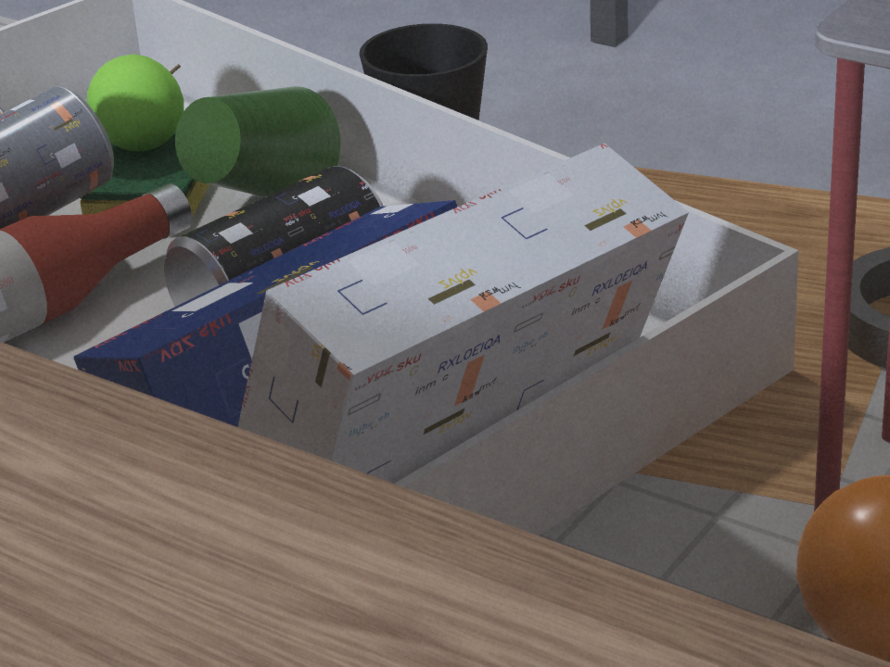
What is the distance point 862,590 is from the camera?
84.2 cm

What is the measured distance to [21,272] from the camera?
112.3cm

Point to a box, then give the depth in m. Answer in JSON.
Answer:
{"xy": [461, 317], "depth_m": 0.843}

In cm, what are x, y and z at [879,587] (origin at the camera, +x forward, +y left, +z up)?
(83.9, -18.3, -10.7)

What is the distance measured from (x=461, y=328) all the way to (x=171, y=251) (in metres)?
0.323

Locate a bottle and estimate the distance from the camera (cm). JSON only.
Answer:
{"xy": [77, 254], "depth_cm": 114.6}

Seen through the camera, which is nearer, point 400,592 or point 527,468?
point 400,592

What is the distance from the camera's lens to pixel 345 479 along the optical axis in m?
0.512

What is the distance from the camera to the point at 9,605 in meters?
0.608

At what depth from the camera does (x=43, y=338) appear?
1152 mm

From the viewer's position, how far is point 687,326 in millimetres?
999

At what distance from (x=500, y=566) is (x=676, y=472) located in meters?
0.544

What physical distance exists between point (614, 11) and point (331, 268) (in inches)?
102.85

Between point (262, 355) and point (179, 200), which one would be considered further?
point (179, 200)

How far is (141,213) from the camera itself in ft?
3.897

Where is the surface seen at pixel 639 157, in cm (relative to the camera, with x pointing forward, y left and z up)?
(306.9, -30.0, 27.3)

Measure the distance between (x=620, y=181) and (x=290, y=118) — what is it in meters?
0.344

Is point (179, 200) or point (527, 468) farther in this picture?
point (179, 200)

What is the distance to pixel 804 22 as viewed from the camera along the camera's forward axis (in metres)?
3.467
